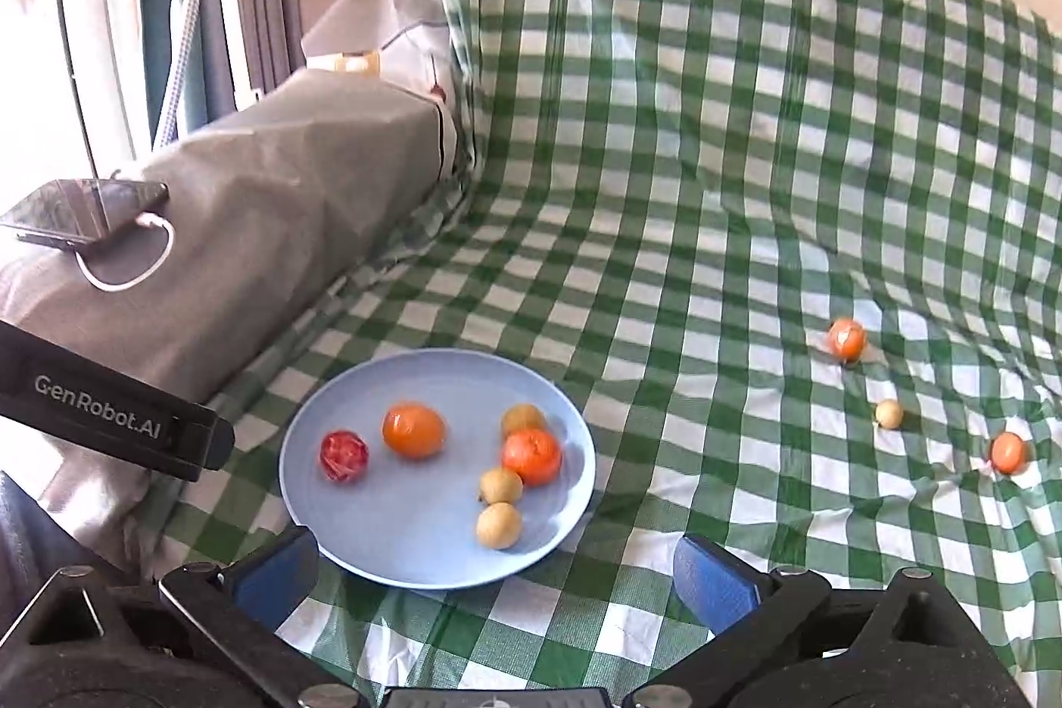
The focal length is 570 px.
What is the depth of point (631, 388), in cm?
43.8
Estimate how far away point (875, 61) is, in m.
0.467
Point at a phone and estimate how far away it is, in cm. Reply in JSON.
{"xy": [67, 213], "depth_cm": 29.8}
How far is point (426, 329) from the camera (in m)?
0.479
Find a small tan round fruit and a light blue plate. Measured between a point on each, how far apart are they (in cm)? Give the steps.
Small tan round fruit: at (500, 524), depth ≈ 31.6 cm
Light blue plate: at (399, 528), depth ≈ 33.2 cm
Difference across the image ≈ 6.1 cm
Depth difference = 33.2 - 31.6 = 1.6 cm
Total distance = sqrt(difference across the image^2 + depth difference^2) = sqrt(6.1^2 + 1.6^2) = 6.3 cm
